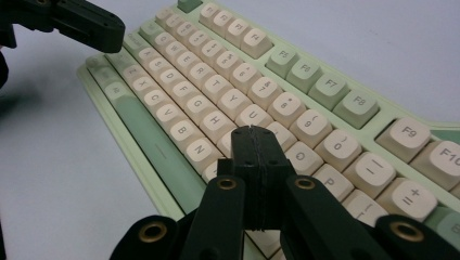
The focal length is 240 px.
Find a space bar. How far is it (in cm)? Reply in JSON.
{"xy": [182, 181], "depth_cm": 13.2}
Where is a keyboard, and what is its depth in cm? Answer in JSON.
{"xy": [205, 76], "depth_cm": 16.9}
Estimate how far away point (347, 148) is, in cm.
12.0
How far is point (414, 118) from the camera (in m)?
0.128
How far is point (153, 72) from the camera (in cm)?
18.3
